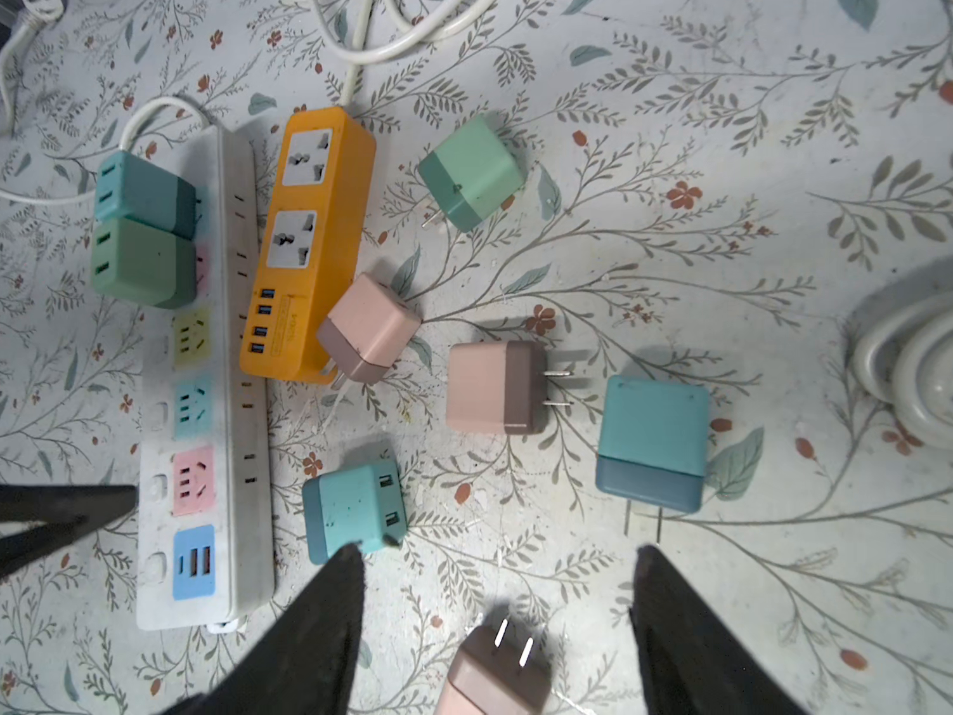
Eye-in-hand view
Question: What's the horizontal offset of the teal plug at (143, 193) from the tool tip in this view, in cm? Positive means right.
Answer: -22.5

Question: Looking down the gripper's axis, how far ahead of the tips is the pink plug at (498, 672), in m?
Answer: 0.039

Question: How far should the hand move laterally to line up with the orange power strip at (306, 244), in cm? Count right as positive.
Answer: -11.8

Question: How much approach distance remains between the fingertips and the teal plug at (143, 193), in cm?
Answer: 20.9

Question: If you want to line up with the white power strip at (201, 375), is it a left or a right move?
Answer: left

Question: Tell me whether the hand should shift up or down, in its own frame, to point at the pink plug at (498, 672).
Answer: down

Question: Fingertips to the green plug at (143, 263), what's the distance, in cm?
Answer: 28.1

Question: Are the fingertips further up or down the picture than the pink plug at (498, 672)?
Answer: up

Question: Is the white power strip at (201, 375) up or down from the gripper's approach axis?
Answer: down

